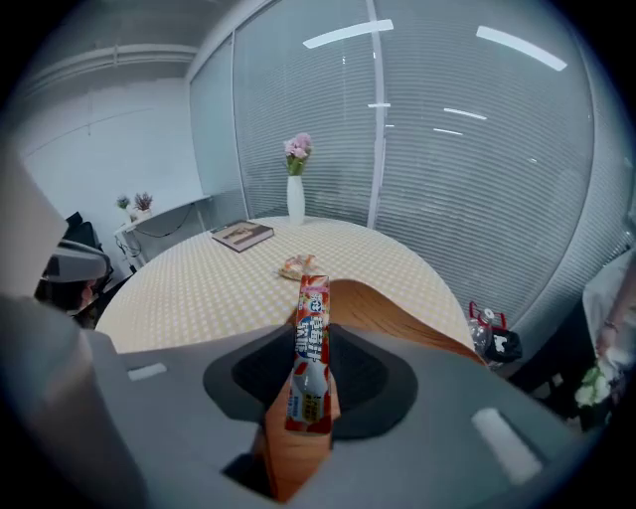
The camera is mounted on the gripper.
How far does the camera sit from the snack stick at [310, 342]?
10.5 centimetres
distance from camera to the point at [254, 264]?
40.2 centimetres
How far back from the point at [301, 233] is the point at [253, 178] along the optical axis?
48.6 centimetres
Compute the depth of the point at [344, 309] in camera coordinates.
20.7 centimetres
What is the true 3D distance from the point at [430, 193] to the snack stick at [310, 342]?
71.5 centimetres
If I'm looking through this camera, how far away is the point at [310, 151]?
49.0 centimetres
